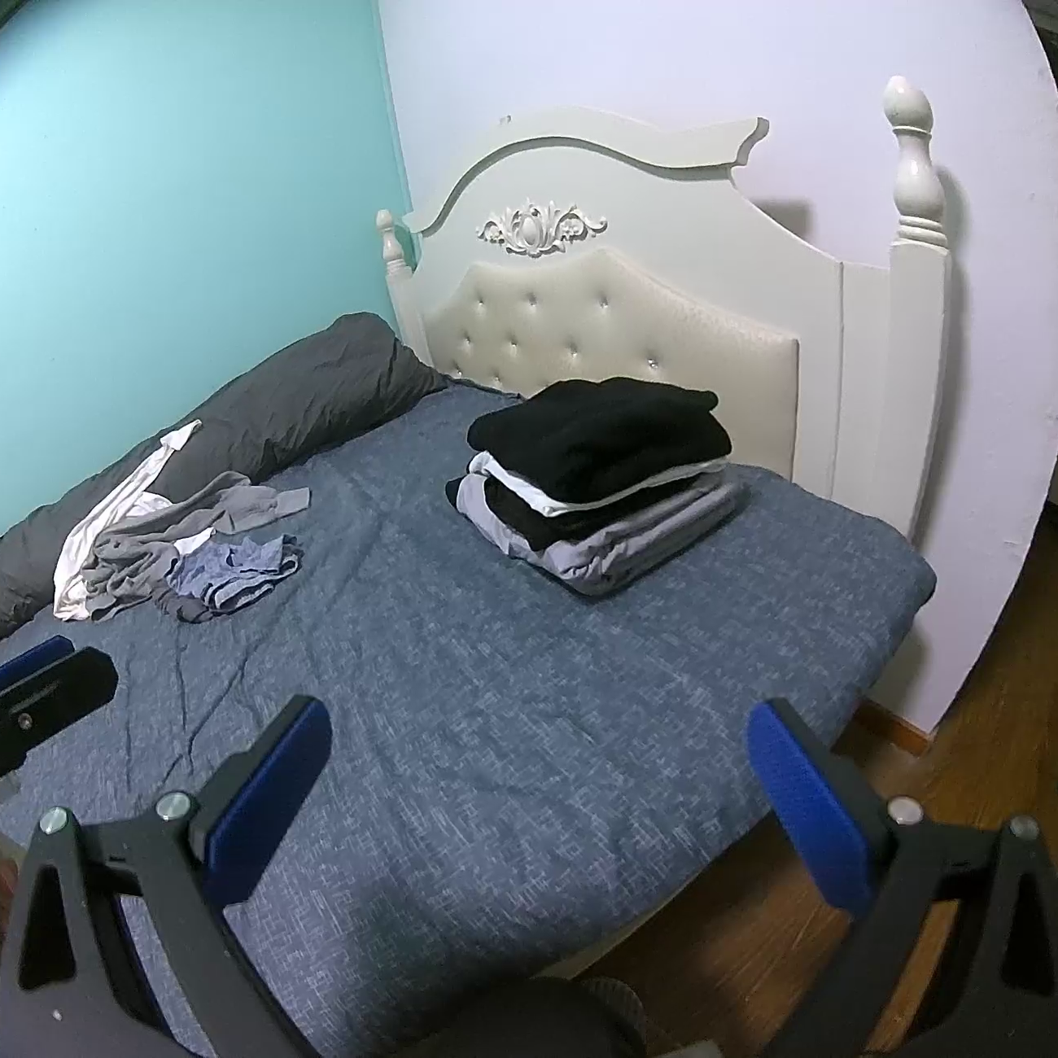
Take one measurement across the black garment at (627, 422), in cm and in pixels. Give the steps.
Physical size ≈ 24.8 cm
Endpoints: (504, 466), (714, 393)
Size in pixels = √((714 − 504)² + (466 − 393)²) = 222 px
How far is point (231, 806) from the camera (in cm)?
6.5
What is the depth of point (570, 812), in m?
0.360
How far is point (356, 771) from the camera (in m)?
0.434
